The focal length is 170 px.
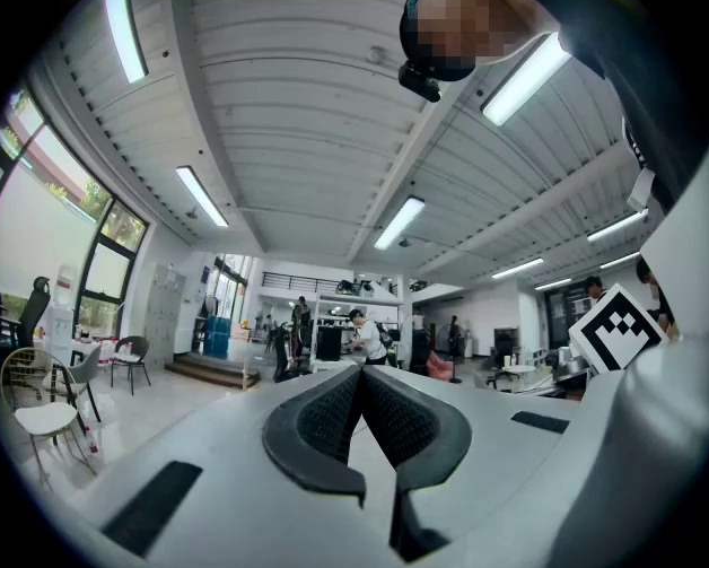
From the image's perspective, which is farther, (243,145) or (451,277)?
(451,277)

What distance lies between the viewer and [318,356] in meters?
2.263

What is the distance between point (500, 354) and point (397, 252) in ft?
13.050

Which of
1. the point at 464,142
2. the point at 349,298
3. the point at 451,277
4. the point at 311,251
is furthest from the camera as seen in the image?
the point at 451,277

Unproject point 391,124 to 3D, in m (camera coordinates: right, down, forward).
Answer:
(0.316, -1.382, 1.139)

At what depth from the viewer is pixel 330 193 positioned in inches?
80.81

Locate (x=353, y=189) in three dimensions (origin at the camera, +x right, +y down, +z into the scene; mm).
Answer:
(-8, -1181, 1957)

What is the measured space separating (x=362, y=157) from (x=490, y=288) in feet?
19.743

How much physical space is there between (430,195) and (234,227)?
3406 mm

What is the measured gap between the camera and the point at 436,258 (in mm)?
3657

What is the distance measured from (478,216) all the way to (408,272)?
7.562ft

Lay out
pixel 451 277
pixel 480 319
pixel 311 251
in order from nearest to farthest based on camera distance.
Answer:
pixel 311 251 < pixel 451 277 < pixel 480 319

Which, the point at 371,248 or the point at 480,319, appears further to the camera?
the point at 480,319

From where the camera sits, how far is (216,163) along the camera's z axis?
50.37 inches

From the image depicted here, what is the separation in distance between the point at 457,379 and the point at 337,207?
4.588m

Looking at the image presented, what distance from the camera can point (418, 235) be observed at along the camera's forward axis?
2.846 m

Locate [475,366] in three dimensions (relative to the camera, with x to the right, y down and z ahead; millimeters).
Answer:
(3871, 2652, 4474)

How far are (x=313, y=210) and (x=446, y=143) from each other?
190.4 cm

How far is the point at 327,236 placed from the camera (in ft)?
10.198

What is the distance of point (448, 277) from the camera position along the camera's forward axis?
4.581 m

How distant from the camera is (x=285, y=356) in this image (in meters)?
2.347

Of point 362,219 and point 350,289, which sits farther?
point 350,289

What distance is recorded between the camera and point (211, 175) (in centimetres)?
159.2
